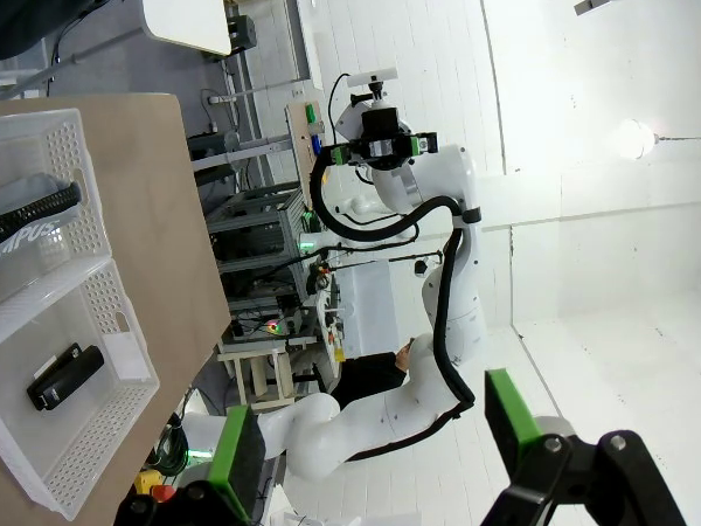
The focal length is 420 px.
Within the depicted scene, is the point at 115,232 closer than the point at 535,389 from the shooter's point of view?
Yes

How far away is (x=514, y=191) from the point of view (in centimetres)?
436.5

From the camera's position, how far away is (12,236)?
1.155 ft

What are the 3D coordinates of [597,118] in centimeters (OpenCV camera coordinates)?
(267.1, -159.0, 388.2)

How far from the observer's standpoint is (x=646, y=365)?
3.507 metres

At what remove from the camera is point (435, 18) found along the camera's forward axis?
3752mm

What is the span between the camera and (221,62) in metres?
3.493

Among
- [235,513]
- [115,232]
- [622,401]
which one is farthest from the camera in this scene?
[622,401]

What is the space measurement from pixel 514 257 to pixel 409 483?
281.8 cm

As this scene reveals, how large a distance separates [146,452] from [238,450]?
0.648 meters

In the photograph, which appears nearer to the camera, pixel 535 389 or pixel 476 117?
pixel 535 389

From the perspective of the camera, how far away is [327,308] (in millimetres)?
2854

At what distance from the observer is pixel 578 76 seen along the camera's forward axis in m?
3.740

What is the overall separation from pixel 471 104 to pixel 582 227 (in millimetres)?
1907

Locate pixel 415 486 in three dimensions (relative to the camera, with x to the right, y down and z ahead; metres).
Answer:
(0.504, 1.753, 2.982)

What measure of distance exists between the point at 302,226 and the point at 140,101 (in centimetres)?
209.3

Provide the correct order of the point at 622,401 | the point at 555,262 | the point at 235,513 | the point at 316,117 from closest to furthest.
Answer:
the point at 235,513 → the point at 316,117 → the point at 622,401 → the point at 555,262

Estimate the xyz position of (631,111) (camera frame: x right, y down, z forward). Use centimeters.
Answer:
(309.6, -170.5, 376.2)

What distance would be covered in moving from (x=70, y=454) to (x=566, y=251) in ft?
16.520

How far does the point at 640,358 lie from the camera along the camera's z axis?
142.85 inches

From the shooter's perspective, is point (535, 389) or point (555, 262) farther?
point (555, 262)

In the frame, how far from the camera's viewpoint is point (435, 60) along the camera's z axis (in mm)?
3940

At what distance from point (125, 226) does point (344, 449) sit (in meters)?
0.657
